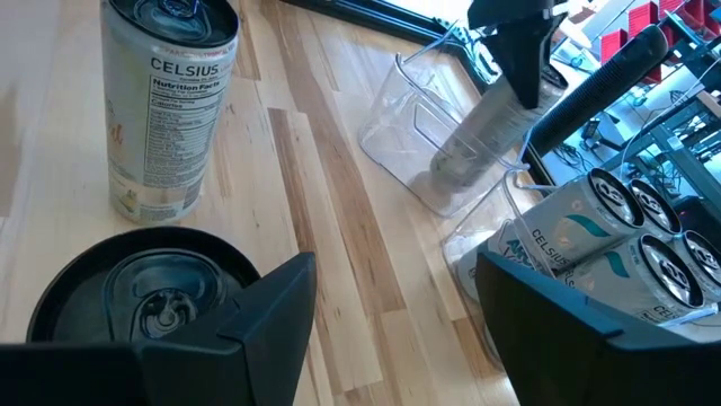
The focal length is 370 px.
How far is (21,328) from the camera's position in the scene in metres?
0.20

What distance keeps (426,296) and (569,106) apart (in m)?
1.54

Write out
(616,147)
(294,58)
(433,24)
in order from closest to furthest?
(294,58) → (433,24) → (616,147)

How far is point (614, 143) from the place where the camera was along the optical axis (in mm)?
3216

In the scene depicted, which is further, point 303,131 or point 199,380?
point 303,131

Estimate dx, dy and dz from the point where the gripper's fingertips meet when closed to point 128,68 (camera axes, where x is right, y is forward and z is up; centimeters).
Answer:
(-11.7, 5.2, 7.8)

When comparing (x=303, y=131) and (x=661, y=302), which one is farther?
(x=303, y=131)

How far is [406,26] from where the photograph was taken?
0.62 meters

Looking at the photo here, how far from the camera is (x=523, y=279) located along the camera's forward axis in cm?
8.4

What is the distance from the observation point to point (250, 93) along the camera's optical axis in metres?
0.38

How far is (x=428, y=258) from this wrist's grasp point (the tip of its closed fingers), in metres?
0.27

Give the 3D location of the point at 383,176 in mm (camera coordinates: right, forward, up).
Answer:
(17, 409, 30)

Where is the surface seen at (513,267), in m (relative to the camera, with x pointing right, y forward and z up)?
(0.036, 0.092, -0.016)

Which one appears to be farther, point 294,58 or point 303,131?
point 294,58

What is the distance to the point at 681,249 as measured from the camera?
0.915 feet

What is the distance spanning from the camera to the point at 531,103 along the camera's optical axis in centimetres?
31.1

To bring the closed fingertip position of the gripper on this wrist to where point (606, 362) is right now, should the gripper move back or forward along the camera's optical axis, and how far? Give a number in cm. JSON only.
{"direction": "back", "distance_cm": 5.2}

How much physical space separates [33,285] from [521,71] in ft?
1.20

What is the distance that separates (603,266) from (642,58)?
148.3cm

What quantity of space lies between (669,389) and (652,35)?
170.3 centimetres

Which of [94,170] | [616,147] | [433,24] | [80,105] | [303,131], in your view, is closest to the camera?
[94,170]

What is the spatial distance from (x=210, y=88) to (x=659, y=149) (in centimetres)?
352.2

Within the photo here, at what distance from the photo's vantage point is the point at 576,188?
270mm

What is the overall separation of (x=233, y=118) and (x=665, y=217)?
1.275ft

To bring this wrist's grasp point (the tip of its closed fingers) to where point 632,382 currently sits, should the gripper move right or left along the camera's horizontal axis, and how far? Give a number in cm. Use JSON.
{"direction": "right", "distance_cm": 2.7}

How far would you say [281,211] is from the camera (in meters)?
0.32

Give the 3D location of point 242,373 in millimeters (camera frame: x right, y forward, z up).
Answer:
(-20, 58, -27)
